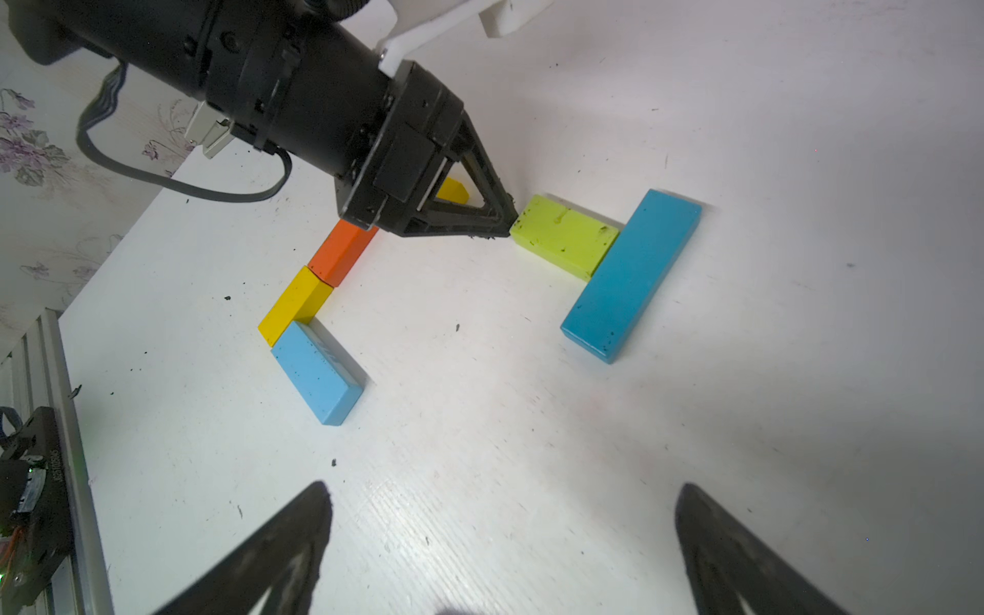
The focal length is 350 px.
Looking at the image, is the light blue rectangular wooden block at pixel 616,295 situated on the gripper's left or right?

Right

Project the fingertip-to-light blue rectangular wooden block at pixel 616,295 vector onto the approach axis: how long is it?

About 10.0 centimeters

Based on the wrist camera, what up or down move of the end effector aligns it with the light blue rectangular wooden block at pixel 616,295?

1.2 centimeters up

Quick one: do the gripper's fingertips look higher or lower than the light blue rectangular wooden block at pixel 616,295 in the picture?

Lower

